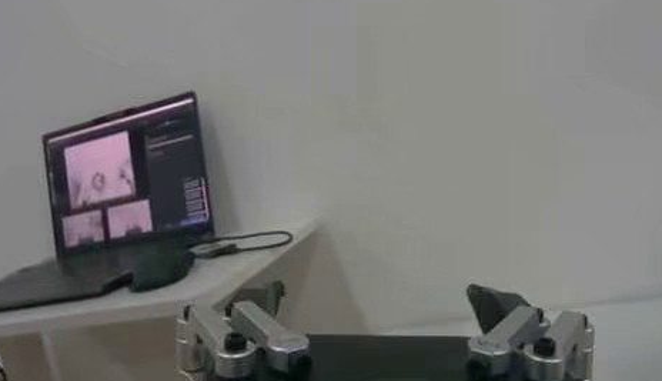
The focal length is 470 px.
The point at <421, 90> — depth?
0.726 meters

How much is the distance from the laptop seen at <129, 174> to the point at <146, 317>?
0.452 meters

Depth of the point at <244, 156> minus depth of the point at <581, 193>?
0.188 meters

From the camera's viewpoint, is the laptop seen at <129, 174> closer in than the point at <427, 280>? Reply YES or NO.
NO

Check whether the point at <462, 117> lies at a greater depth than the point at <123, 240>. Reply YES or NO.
NO

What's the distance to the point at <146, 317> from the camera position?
0.516 meters

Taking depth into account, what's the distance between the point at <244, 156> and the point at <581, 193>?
0.557 meters

